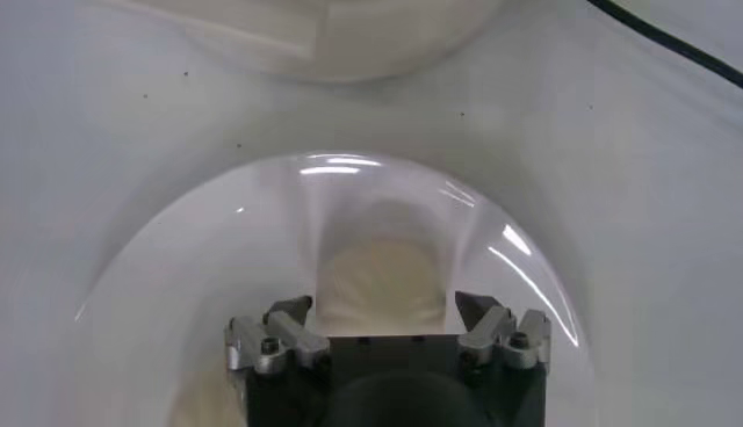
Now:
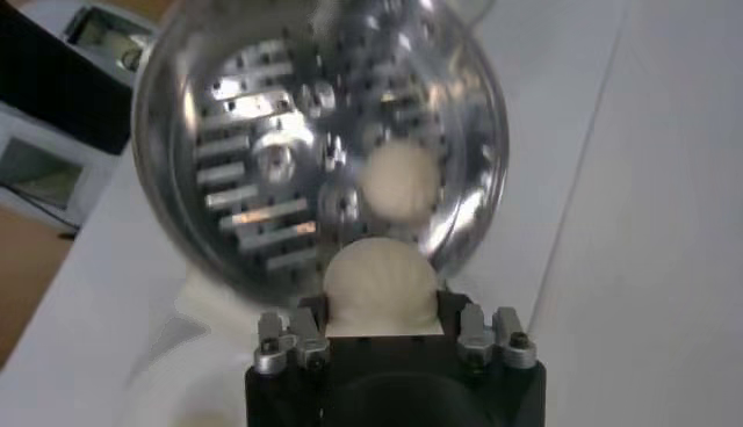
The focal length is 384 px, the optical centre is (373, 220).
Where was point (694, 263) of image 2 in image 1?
out of view
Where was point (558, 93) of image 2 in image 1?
out of view
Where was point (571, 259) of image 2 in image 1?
out of view
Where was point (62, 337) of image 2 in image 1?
out of view
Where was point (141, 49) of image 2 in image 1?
out of view
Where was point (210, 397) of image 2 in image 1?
[242, 312]
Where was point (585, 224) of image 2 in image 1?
out of view
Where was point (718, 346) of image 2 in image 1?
out of view
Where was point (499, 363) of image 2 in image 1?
on the gripper
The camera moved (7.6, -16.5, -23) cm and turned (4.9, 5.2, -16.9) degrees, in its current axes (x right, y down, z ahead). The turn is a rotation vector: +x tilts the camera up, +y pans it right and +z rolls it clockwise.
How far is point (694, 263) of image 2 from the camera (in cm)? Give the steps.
In image 1: out of view, so can't triangulate
Depth ≈ 61.4 cm
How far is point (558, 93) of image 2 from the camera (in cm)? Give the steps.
In image 1: out of view, so can't triangulate
Depth ≈ 60.3 cm
